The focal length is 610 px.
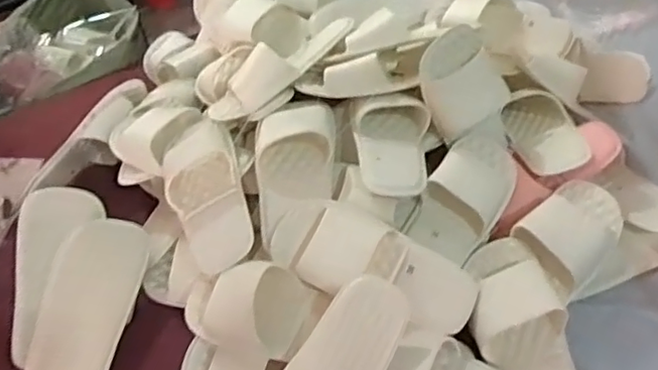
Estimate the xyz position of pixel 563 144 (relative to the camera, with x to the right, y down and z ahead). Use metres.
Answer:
(0.303, -0.052, 0.750)

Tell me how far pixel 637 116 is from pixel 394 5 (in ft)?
1.407

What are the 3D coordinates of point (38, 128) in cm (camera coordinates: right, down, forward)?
(-48.2, -9.6, 107.9)

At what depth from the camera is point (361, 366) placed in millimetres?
597

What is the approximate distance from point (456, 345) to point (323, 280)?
162 millimetres

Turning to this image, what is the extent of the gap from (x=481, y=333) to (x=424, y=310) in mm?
66

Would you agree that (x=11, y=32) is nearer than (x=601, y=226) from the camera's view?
No

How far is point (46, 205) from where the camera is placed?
2.615 feet

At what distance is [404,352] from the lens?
602mm

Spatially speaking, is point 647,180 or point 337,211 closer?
point 337,211

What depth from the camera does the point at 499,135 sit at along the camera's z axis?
2.673 ft

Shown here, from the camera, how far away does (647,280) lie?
69.1 centimetres

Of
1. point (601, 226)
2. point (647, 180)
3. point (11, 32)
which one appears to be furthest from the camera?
point (11, 32)

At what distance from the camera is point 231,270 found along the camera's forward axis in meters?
0.676

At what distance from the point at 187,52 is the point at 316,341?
1.875ft

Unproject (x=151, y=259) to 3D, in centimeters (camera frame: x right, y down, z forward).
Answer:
(-21.3, 9.1, 77.5)

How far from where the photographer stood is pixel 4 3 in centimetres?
178.2

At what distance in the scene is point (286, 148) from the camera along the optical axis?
76.7 cm

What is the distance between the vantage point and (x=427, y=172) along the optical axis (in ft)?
2.389

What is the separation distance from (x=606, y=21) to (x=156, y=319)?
2.829ft

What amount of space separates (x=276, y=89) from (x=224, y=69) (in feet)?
0.479

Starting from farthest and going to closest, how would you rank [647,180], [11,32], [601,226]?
[11,32] → [647,180] → [601,226]
